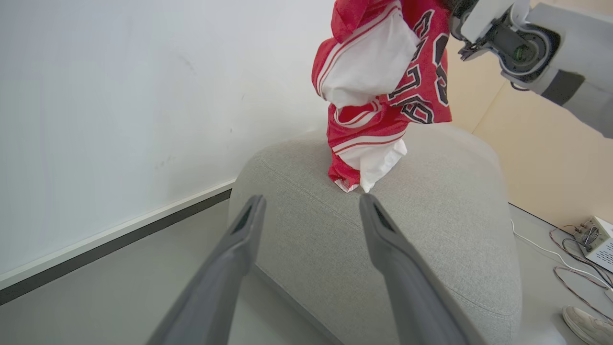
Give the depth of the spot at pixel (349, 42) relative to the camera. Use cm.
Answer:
25.6
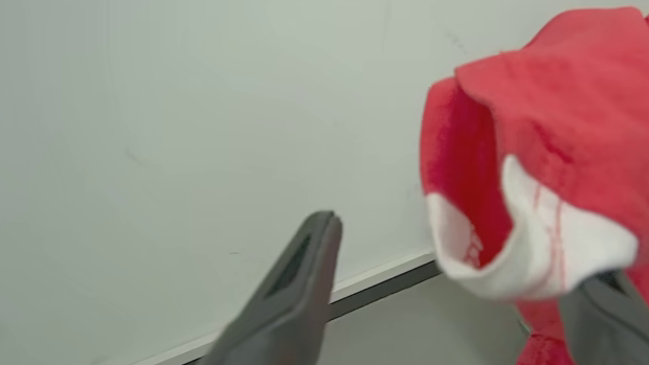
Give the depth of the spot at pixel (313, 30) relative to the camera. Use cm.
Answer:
62.1
